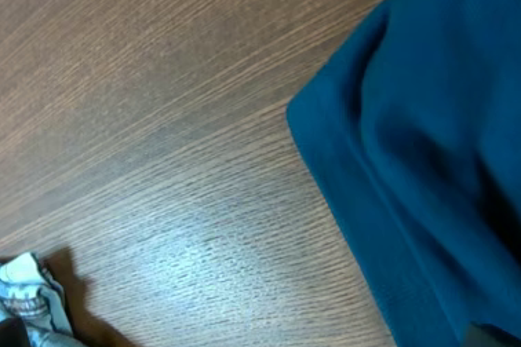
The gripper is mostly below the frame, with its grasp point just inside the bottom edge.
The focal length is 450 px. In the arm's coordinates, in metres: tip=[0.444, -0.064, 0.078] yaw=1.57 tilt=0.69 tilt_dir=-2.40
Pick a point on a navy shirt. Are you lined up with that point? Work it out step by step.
Navy shirt: at (494, 117)
Where the gripper would land, going straight down: (368, 282)
Offset right in the picture ≈ 0.045 m
Offset up in the picture ≈ 0.054 m
Picture right, in the arm's axes = (cos(yaw), sin(yaw)) = (cos(1.57), sin(1.57)) = (0.001, 1.000)
Picture up, in the arm's axes = (-sin(yaw), cos(yaw)) = (-1.000, 0.001)
Move = offset right × picture right + offset up × picture up = 0.045 × (0.001, 1.000) + 0.054 × (-1.000, 0.001) = (-0.054, 0.045) m
New position = tip + move = (0.444, -0.064) + (-0.054, 0.045) = (0.390, -0.019) m
Distance to move = √((-0.054)² + 0.045²) = 0.070 m
Lined up (within 0.02 m)? 0.070 ≥ 0.02, so no
